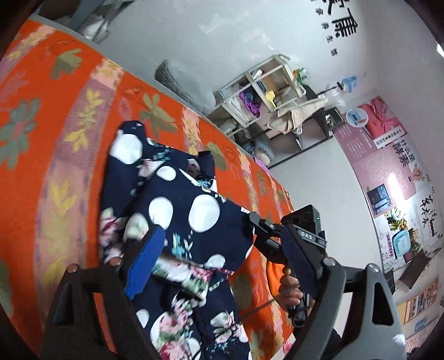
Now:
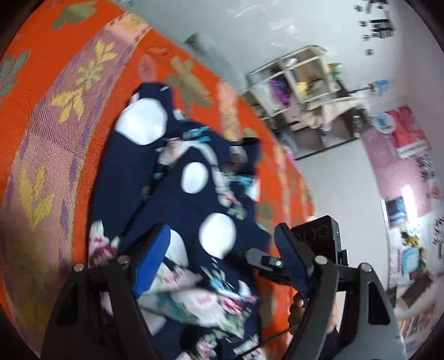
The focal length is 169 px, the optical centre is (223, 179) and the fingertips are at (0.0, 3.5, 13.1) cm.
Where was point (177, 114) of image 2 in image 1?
[149, 141]
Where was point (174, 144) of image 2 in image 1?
[148, 163]
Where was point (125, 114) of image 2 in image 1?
[115, 145]
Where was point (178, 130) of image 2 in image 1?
[151, 152]
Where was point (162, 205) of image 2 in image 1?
[146, 201]
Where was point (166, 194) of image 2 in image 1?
[147, 194]
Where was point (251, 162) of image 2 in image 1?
[203, 169]
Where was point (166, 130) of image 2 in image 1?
[142, 153]
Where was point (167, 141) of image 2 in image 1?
[143, 161]
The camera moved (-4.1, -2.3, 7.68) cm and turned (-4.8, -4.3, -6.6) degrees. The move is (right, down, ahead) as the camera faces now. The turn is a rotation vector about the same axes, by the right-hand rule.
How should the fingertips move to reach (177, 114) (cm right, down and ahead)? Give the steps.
In image 1: (149, 141)
Lens distortion: too large to triangulate
Depth ≈ 16.6 cm
Right of the camera ≈ -5.0 cm
Down from the camera ≈ -6.9 cm
From the fingertips = (right, down, depth) − fingertips = (-5.0, -6.9, 16.6) − (0.0, 3.5, 13.1) = (-5.0, -10.4, 3.5) cm
Between the fingers? no
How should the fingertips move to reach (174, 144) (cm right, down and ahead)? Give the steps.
In image 1: (148, 163)
Lens distortion: too large to triangulate
Depth ≈ 14.2 cm
Right of the camera ≈ -4.3 cm
Down from the camera ≈ -3.0 cm
From the fingertips = (right, down, depth) − fingertips = (-4.3, -3.0, 14.2) − (0.0, 3.5, 13.1) = (-4.3, -6.5, 1.1) cm
Between the fingers? no
